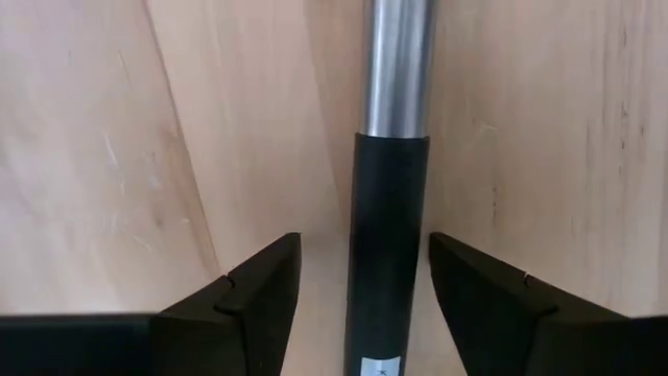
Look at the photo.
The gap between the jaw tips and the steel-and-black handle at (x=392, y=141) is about 41 mm.
